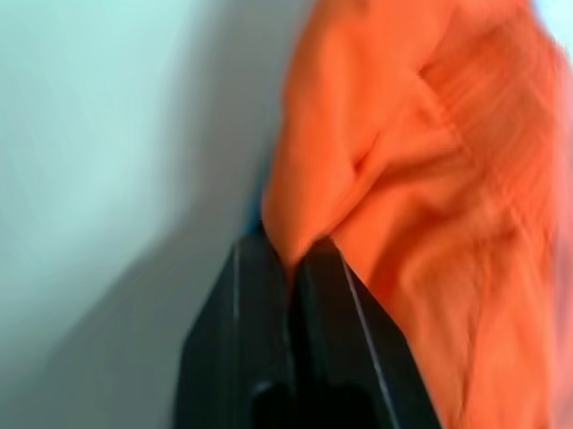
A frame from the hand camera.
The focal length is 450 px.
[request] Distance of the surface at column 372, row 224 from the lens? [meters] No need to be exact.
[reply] 0.11
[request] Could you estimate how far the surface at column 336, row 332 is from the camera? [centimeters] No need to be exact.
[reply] 6
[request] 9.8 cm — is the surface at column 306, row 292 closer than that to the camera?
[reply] Yes
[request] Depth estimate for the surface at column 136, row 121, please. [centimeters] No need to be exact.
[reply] 11
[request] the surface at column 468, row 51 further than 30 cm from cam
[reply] No
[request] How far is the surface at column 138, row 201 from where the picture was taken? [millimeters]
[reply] 104
